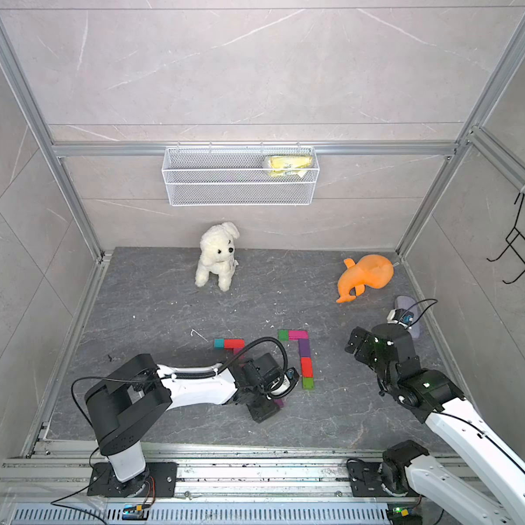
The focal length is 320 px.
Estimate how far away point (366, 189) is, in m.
1.06
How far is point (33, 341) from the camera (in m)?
0.89
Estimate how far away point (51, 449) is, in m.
0.82
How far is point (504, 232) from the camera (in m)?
0.81
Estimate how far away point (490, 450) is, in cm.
45.8
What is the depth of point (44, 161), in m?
0.94
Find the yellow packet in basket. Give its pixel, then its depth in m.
(281, 165), 0.866 m
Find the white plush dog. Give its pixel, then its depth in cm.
(217, 250), 98.5 cm
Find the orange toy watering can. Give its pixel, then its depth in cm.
(375, 271), 107.4 cm
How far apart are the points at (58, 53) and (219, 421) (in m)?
1.00
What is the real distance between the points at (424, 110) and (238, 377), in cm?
87.0
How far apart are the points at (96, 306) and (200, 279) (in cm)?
36.3
